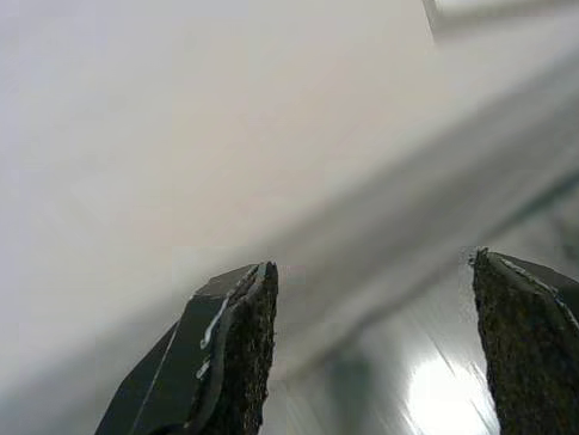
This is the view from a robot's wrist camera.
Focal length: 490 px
The camera's distance to point (380,423) comes out to 0.638 metres.
In this image, the depth of point (540,280) is roughly 0.078 metres.
Between point (388,386) and point (550,430), the one that comes first in depth is point (550,430).
From the lens, point (307,427) is about 0.659 metres away.
The z-distance from the camera to point (480,275) is 0.101 metres.
